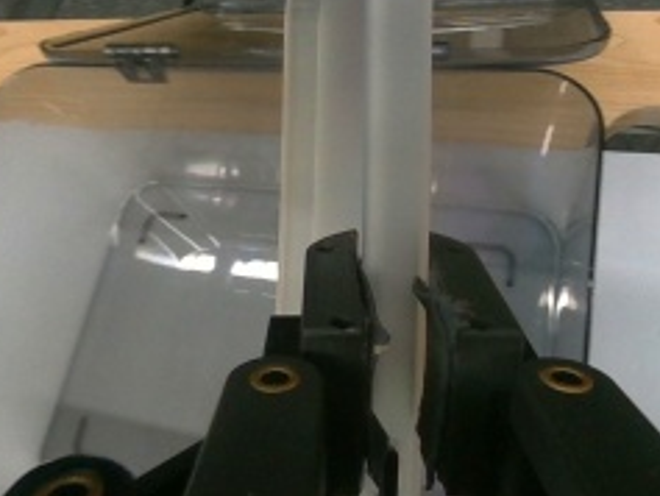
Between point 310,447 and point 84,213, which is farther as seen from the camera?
point 84,213

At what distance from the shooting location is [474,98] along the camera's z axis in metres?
0.20

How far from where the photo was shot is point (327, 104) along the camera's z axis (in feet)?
0.59

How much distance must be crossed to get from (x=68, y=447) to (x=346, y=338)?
256 mm

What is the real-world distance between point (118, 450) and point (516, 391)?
0.25 meters

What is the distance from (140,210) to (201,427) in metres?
0.12

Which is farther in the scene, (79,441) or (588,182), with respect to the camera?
(79,441)

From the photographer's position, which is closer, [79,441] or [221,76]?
[221,76]

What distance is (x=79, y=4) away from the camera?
4.481 ft

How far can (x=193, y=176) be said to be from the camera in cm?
32.5

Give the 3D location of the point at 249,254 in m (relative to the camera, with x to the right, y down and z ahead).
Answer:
(-0.040, 0.003, 0.299)

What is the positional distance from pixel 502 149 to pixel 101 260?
0.21 metres

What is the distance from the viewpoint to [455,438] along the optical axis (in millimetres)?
78

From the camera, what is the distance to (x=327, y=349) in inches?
3.07

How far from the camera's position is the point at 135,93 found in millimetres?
253

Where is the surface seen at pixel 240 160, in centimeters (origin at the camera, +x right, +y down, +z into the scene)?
(-4.7, -4.6, 32.1)

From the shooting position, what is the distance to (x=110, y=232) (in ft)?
1.06
